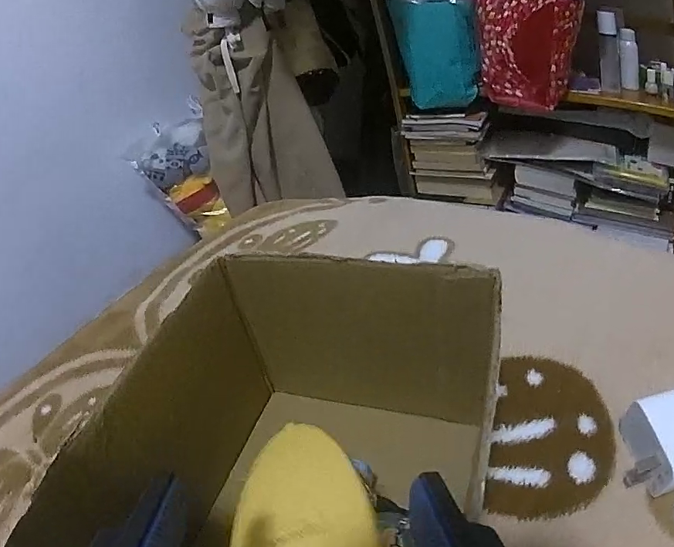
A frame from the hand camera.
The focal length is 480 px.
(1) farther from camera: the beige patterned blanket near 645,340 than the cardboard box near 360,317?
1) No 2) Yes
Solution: 2
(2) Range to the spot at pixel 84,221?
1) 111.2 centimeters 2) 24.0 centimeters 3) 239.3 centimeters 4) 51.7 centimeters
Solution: 1
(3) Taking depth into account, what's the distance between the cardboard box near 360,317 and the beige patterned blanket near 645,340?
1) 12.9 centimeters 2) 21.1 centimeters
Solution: 2
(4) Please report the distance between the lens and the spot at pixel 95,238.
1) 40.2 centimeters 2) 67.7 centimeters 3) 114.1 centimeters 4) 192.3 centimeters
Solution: 3
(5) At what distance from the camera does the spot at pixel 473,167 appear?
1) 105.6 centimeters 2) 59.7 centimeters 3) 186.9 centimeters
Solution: 1
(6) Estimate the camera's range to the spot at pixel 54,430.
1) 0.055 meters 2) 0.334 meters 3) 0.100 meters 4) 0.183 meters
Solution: 2
